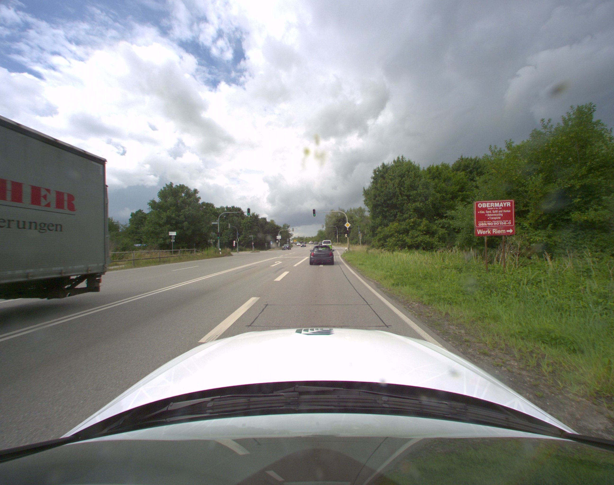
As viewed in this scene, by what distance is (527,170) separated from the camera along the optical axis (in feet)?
33.5

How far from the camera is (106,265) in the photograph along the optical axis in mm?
6352

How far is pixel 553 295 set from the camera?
4590 mm

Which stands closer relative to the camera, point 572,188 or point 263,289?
point 263,289

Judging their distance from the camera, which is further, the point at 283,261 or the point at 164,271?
the point at 283,261

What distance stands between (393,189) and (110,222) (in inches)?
892

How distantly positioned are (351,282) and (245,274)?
18.3 feet

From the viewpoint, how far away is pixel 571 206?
9.93 meters

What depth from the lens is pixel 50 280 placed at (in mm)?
5722

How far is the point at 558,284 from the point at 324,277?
7067 mm

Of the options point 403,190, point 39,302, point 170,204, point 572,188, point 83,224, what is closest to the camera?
point 39,302

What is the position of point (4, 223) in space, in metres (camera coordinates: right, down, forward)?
(-5.70, -0.32, 4.26)

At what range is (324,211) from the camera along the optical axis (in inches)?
1163

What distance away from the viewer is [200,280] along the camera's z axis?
9.98 m

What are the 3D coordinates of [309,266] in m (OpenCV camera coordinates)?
(-0.12, 1.67, 15.19)

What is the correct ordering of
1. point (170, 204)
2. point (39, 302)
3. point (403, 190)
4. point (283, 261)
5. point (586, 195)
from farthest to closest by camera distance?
1. point (170, 204)
2. point (403, 190)
3. point (283, 261)
4. point (586, 195)
5. point (39, 302)

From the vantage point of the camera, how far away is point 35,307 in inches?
193

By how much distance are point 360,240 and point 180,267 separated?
47.3 m

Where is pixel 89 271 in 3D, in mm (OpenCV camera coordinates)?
(-5653, 766, 5857)

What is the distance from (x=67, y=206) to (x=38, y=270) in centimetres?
152

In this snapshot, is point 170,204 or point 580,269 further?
point 170,204

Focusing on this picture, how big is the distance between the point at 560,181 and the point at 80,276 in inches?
687

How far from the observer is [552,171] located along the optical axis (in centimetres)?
1012
